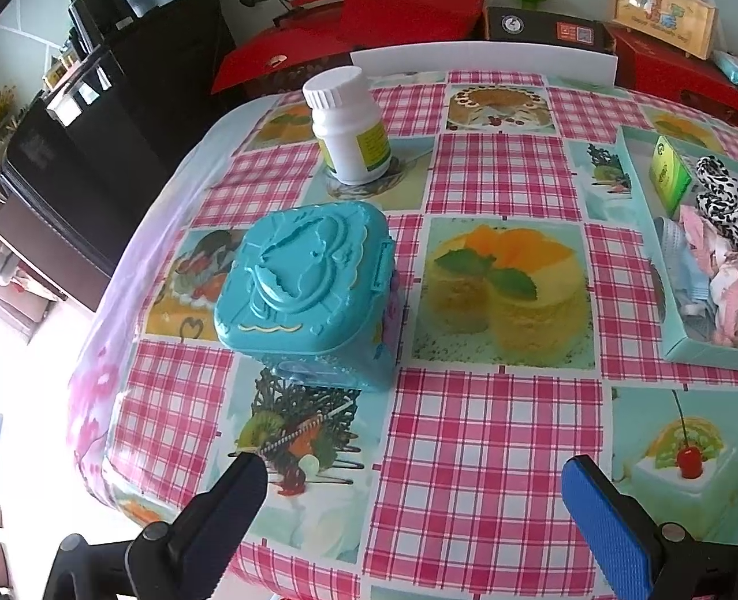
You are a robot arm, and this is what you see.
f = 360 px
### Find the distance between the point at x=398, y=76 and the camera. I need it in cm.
41.4 centimeters

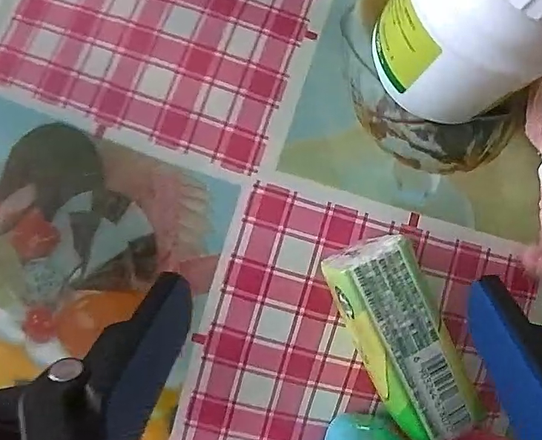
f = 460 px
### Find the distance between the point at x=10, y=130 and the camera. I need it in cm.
15.3 centimeters

